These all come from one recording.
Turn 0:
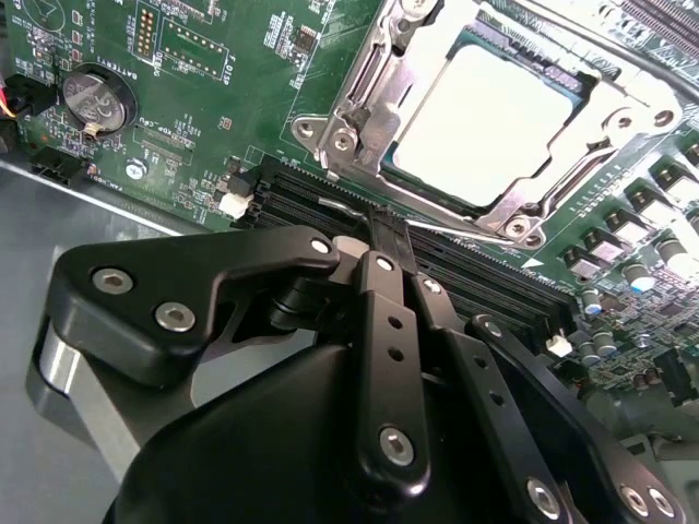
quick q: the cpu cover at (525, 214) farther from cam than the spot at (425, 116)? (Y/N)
Y
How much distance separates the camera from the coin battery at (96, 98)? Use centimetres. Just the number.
14.0
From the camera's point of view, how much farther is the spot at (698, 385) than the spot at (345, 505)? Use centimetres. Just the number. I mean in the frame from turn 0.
12.4
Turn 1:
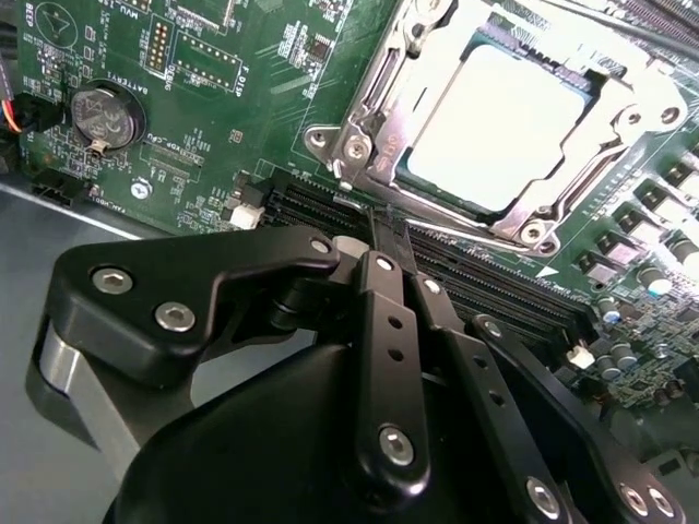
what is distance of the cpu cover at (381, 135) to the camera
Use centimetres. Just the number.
13.4
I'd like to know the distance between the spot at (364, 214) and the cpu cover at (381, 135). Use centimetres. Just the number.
3.1
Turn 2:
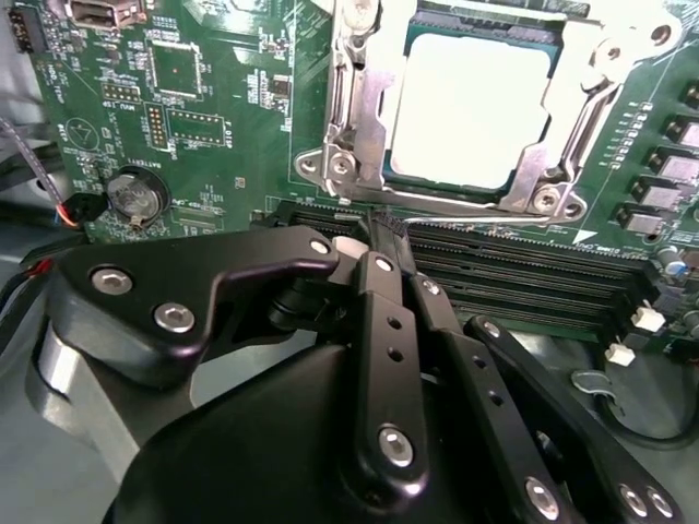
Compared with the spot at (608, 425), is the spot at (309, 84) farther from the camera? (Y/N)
N
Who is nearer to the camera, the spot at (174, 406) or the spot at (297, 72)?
spot at (174, 406)
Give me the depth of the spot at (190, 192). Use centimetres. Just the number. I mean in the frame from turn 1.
16.0
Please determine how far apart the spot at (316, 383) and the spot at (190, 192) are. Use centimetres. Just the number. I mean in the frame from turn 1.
10.8
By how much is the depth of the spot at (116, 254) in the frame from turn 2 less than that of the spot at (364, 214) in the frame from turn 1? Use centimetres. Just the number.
7.5
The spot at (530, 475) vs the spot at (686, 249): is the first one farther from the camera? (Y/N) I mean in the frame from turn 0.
N
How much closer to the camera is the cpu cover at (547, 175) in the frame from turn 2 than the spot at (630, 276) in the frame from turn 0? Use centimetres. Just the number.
2.3
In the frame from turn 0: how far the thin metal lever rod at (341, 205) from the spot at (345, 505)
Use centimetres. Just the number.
11.2
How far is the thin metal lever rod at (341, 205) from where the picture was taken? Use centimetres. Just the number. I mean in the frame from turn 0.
15.9
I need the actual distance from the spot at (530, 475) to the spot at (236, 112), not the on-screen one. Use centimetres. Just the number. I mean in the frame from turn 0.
13.0
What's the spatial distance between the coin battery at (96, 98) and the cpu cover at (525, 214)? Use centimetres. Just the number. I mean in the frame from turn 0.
14.9
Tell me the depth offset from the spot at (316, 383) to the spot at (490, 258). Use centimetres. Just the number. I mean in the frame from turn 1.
8.9
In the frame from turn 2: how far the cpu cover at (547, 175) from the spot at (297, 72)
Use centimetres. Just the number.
8.8
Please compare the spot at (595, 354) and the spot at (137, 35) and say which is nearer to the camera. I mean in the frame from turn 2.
spot at (137, 35)
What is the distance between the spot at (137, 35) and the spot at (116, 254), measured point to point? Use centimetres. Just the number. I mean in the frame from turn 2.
9.0
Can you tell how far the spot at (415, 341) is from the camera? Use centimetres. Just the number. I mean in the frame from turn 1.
9.3
